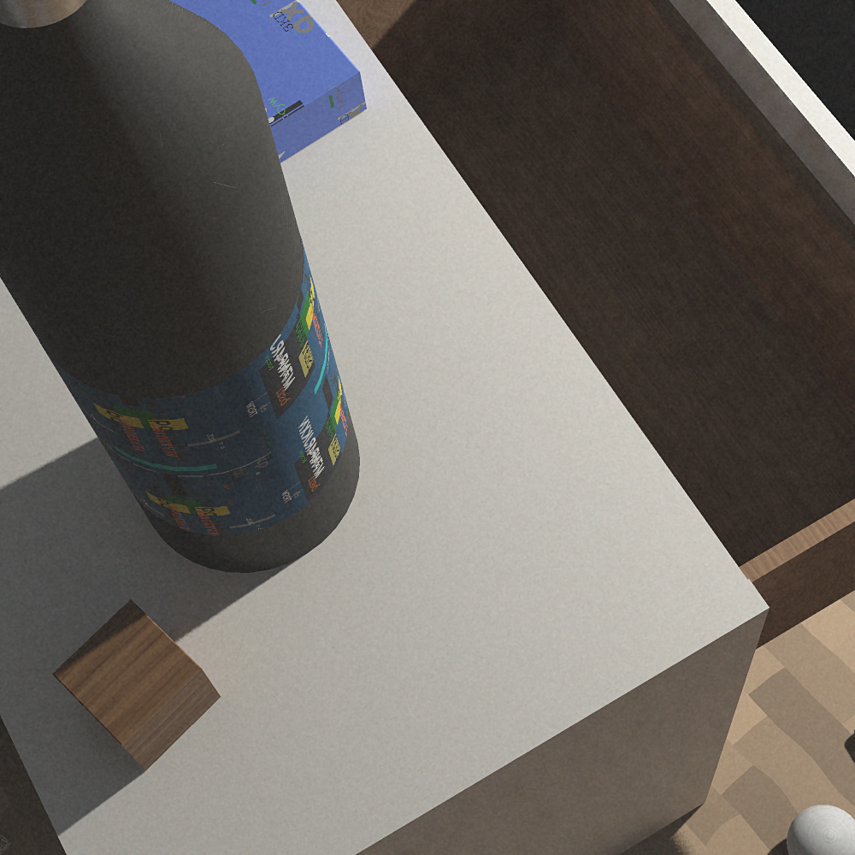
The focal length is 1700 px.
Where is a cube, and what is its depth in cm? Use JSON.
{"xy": [138, 684], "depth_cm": 59.8}
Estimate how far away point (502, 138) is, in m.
0.913
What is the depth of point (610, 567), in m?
0.642
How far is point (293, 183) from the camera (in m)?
0.725
